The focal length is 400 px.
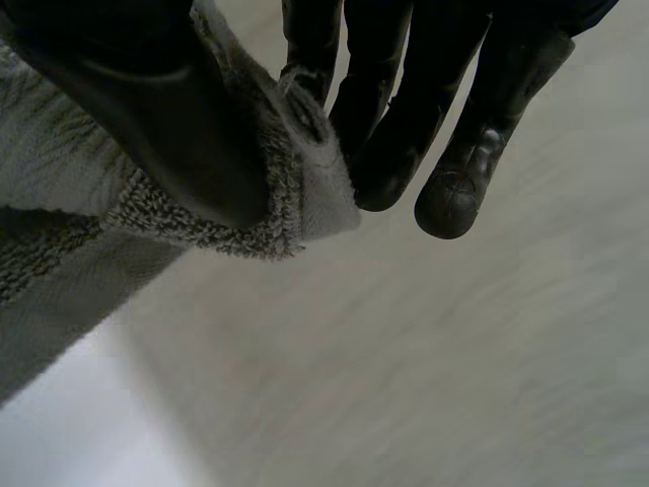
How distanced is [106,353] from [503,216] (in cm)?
55.2

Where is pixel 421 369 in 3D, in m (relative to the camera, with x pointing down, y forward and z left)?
(0.169, 0.521, -0.131)

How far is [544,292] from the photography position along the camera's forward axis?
503mm

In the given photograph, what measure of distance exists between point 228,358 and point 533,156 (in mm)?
478

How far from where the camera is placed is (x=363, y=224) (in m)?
0.52

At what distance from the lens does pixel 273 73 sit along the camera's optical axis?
526 mm

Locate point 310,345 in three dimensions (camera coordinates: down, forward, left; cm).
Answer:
(14.0, 53.3, 1.3)

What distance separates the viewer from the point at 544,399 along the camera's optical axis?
0.51 metres

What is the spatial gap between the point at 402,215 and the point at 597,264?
9.87 inches

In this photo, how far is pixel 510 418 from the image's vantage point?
512 mm

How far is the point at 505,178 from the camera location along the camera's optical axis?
50.4 centimetres

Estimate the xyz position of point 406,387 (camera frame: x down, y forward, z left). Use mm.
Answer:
(193, 523, -112)

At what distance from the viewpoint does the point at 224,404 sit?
547 mm

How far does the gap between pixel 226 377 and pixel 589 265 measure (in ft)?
1.62

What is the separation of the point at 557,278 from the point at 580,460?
234 millimetres

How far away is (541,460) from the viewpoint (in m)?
0.51

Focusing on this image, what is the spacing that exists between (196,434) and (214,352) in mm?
120

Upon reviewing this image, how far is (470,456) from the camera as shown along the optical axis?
0.52 metres
